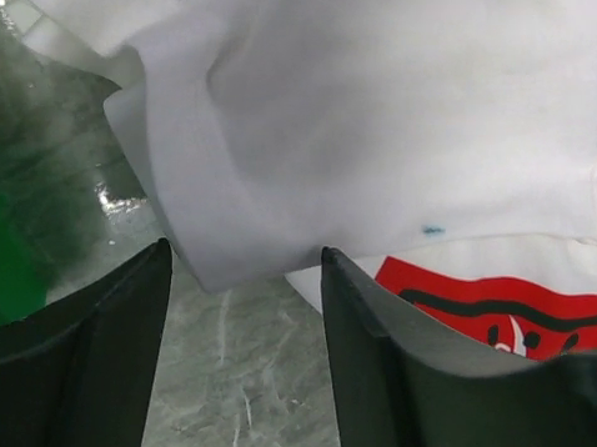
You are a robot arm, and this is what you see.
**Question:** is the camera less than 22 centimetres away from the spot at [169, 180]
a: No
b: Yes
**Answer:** b: Yes

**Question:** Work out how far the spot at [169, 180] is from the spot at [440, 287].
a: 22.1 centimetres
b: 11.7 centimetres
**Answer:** b: 11.7 centimetres

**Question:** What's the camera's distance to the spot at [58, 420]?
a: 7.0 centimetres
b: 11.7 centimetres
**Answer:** a: 7.0 centimetres

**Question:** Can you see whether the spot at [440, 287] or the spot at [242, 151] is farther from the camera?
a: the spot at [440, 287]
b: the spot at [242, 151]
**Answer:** a: the spot at [440, 287]

